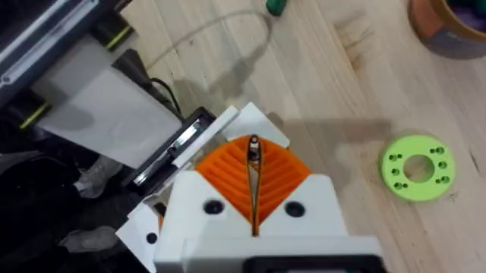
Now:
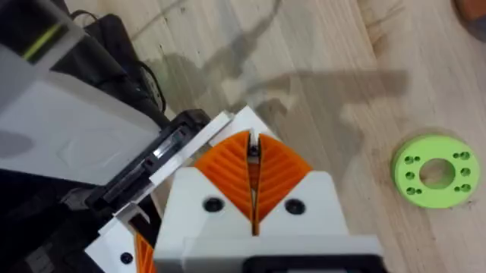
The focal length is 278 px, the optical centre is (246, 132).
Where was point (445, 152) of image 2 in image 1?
[423, 148]
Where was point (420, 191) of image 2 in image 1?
[406, 185]
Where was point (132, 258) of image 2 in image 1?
[156, 238]
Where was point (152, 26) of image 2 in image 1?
[165, 56]
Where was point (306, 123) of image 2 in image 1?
[300, 131]
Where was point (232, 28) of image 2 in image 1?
[233, 55]
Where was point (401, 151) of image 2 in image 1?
[385, 151]
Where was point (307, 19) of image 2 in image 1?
[295, 45]
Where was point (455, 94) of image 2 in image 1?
[425, 99]
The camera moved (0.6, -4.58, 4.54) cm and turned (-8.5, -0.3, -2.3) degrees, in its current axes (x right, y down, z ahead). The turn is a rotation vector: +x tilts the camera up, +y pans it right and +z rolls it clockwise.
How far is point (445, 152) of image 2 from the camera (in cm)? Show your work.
Match in image 1: (423, 148)
Lens distortion: small
With the camera's turn undone = (423, 148) rotated by (8.5, 0.3, 2.3) degrees = (425, 114)
Disparity in y = 114 - 152 = -38 px
Pixels from centre = 114 - 132 = -18 px
Depth = (focal length × move down - pixels from centre × move ahead) / disparity = (278 × (-4.58) - (-18) × 4.54) / (-38) = (-1273.24 - (-81.72)) / (-38) = -1191.52 / (-38) = 31.4 cm
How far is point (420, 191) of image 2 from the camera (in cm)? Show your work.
Match in image 1: (406, 185)
Lens distortion: small
With the camera's turn undone = (406, 185) rotated by (8.5, 0.3, 2.3) degrees = (404, 150)
Disparity in y = 150 - 191 = -41 px
Pixels from centre = 150 - 132 = 18 px
Depth = (focal length × move down - pixels from centre × move ahead) / disparity = (278 × (-4.58) - 18 × 4.54) / (-41) = (-1273.24 - 81.72) / (-41) = -1354.96 / (-41) = 33.0 cm
